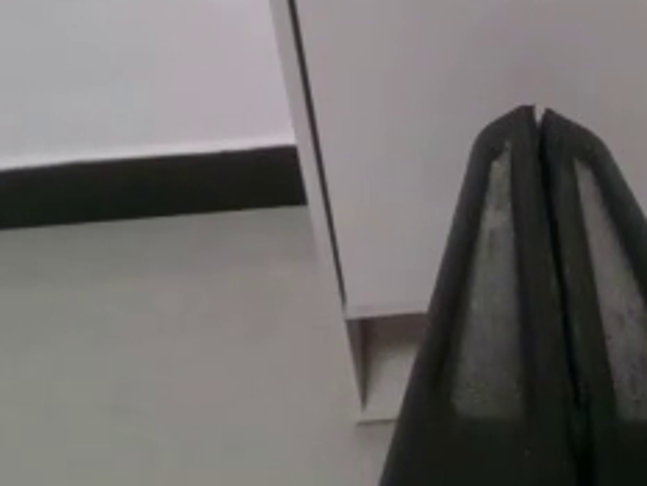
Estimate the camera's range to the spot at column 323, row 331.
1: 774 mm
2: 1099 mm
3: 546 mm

1

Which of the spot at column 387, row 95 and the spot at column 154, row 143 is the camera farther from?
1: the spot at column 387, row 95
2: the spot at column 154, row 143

2

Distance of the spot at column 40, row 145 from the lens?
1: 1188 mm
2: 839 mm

2

